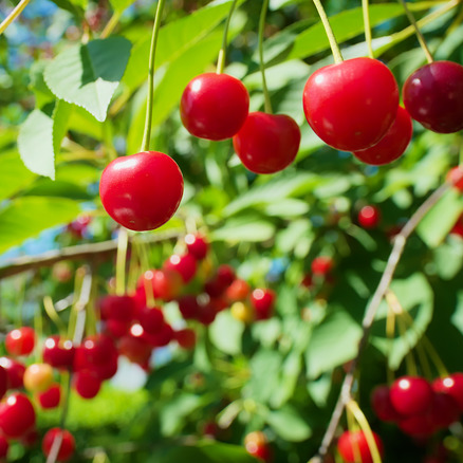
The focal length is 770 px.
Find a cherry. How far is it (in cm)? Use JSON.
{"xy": [351, 103], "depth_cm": 15.9}
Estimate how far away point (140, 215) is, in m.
0.163
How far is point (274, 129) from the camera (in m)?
0.187
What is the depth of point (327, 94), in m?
0.161
